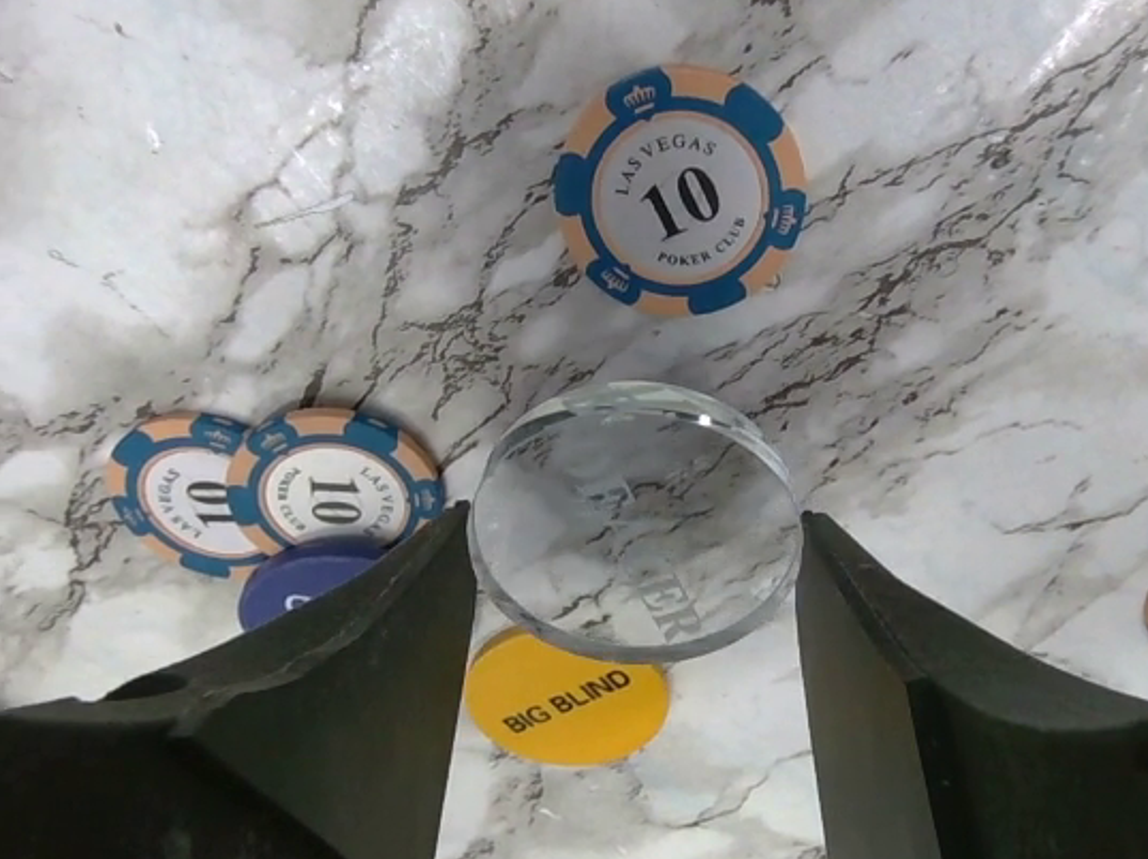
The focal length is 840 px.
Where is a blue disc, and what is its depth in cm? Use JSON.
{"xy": [293, 578], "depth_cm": 16.7}
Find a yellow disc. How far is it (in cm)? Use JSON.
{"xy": [554, 706], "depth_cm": 19.7}
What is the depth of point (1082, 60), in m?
0.124
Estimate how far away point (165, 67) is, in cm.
12.5
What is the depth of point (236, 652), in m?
0.085
